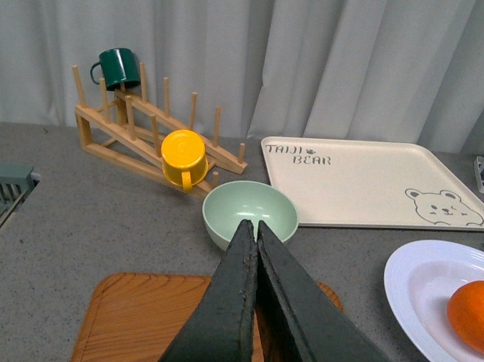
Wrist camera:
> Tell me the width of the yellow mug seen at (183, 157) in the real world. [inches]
2.7 in.
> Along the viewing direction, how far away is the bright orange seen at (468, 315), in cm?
36.0 cm.
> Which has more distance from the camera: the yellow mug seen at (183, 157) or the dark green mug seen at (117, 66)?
The dark green mug.
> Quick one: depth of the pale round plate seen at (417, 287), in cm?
43.0 cm.
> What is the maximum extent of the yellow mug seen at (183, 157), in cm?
9.5 cm.
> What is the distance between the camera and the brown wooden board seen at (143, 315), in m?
0.376 m.
